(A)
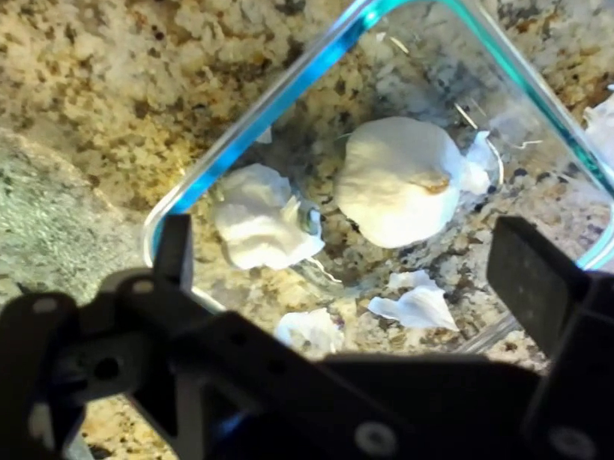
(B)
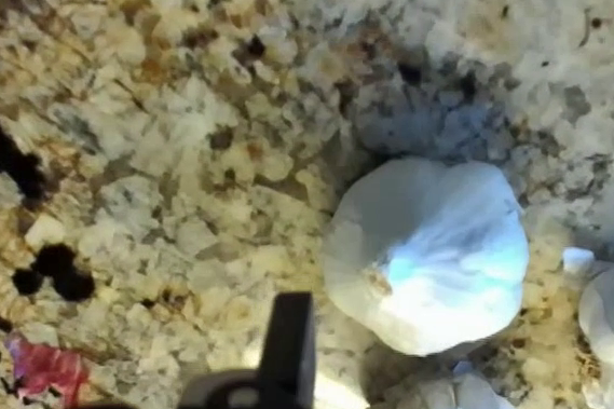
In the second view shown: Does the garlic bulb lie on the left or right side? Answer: Right
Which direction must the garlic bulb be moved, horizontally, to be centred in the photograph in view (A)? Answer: Left
